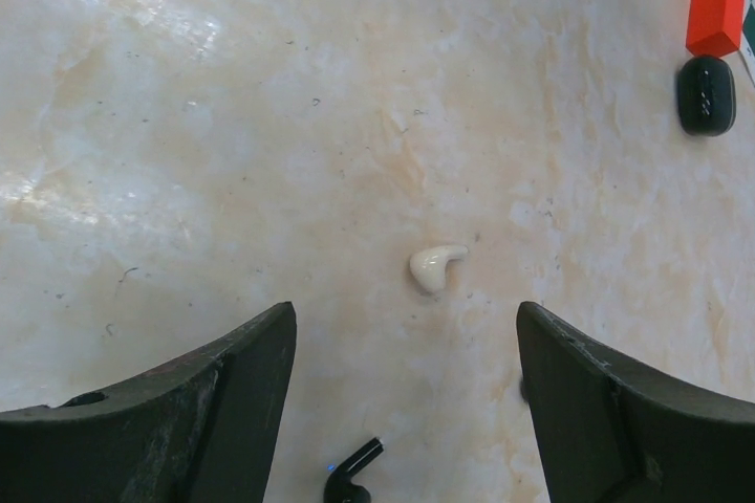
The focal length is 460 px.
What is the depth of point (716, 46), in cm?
31.4
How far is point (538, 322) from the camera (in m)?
0.126
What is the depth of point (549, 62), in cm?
24.4
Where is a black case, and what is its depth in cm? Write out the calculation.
Pixel: (705, 94)
Edge pixels: (704, 56), (707, 135)
Size in the image = √((707 - 704)² + (135 - 56)²) = 79 px
Actual size ≈ 5.2 cm
Depth = focal length · actual size / size in the image = 460 · 5.2 / 79 = 30.3 cm
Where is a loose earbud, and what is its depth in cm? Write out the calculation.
Pixel: (436, 267)
Edge pixels: (419, 285), (445, 246)
Size in the image = √((445 - 419)² + (285 - 246)²) = 47 px
Actual size ≈ 2.0 cm
Depth = focal length · actual size / size in the image = 460 · 2.0 / 47 = 19.6 cm
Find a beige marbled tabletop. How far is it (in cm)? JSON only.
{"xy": [236, 157], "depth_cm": 15.5}
